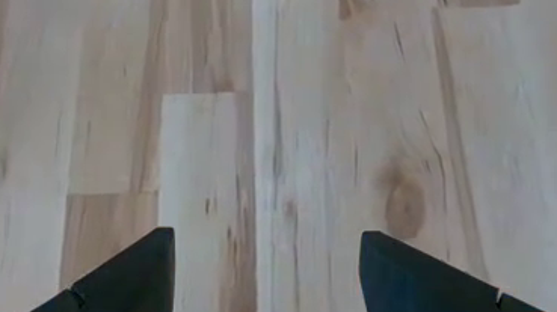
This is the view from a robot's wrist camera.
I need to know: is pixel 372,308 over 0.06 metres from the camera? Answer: yes
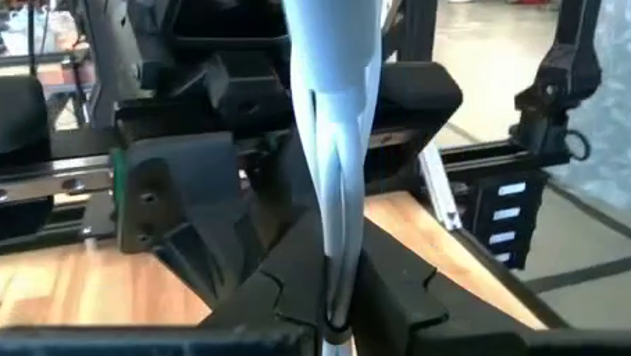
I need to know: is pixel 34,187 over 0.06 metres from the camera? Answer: yes
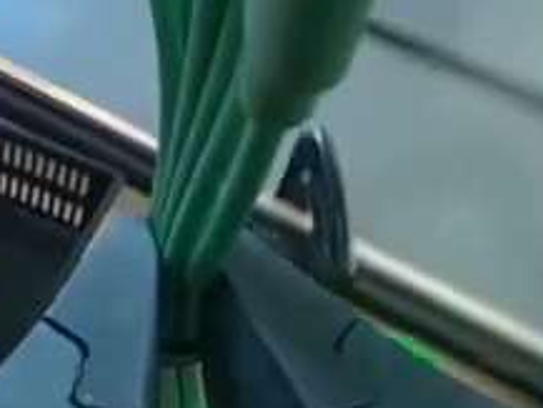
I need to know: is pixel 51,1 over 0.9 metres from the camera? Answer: yes
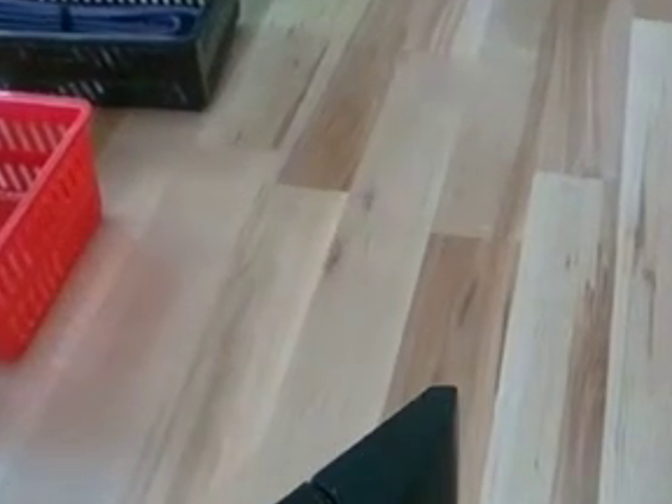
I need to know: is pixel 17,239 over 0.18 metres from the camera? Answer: yes
